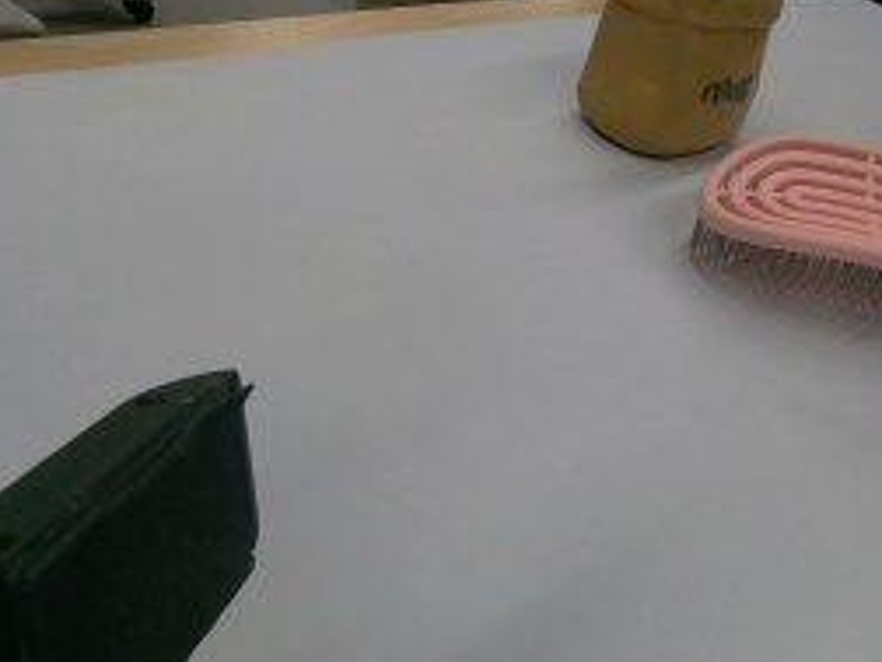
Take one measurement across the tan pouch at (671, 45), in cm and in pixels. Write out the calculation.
Real span ≈ 7.5 cm
Edges: (599, 21), (758, 74)
Span in the image = sqrt((758 - 599)^2 + (74 - 21)^2) = 168 px
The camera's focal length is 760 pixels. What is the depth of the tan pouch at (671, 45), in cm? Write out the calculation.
Depth = focal length * real span / span in the image = 760 * 7.5 / 168 = 33.9 cm
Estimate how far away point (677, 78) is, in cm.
32.5
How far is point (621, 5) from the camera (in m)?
0.325
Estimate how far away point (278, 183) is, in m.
0.288
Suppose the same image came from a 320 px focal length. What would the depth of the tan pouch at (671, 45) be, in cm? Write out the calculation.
Depth = focal length * real span / span in the image = 320 * 7.5 / 168 = 14.3 cm
